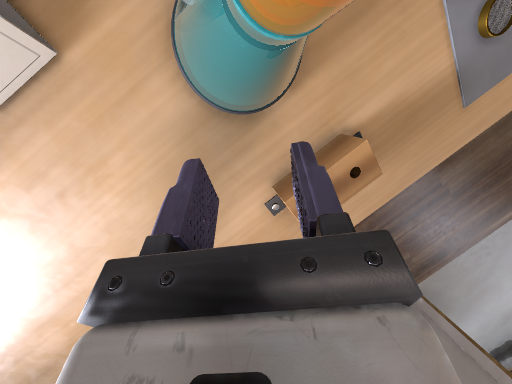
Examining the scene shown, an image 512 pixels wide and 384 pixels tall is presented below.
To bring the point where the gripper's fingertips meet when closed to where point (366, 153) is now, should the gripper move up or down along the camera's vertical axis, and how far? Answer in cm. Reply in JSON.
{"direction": "up", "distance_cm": 3.1}

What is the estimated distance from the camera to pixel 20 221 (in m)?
0.227

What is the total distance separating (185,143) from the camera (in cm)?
23.3

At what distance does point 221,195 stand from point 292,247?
207 mm

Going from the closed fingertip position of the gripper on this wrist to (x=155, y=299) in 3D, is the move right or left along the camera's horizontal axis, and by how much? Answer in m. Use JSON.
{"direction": "left", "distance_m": 0.026}

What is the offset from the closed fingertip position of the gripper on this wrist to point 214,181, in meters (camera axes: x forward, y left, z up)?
(0.125, 0.047, 0.002)

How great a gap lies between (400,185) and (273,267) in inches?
13.24

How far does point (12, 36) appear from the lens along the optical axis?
0.506 feet

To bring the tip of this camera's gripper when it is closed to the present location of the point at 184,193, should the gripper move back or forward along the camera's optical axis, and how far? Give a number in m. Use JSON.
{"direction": "back", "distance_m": 0.030}

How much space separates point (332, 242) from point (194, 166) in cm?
8.2

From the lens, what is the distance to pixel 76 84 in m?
0.194

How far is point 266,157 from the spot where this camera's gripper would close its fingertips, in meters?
0.133

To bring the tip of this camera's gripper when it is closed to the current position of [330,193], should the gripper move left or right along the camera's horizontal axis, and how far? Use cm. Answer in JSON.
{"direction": "right", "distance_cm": 3.3}

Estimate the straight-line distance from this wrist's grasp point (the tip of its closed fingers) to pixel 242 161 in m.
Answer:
0.127

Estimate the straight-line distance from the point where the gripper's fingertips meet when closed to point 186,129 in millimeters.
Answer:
133

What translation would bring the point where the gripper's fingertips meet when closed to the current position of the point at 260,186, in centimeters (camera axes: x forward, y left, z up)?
(14.1, -0.9, -0.3)

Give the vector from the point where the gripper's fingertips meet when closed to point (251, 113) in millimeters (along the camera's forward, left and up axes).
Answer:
(96, 2, 74)

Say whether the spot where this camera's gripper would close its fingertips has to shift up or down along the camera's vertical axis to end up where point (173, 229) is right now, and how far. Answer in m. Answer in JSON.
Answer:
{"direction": "down", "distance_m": 0.026}

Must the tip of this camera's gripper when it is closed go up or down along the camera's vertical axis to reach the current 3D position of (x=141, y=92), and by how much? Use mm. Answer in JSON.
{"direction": "up", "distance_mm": 87}

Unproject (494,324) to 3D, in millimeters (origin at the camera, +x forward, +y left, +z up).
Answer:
(2450, -2769, -1538)
